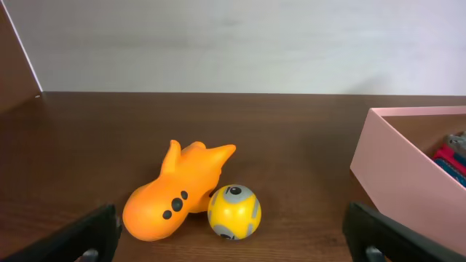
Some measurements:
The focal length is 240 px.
Checking alignment with the orange toy at [173, 196]: does the arm go left or right? Tell me briefly. Looks like left.
Determine whether the yellow ball at [234, 210] is within 3.2 in of the end-effector fingertips. (yes/no) no
How far forward of the tool tip is the orange toy at [173, 196], along the tool axis? Tell me briefly. Roughly 4.8 in ahead of the tips.
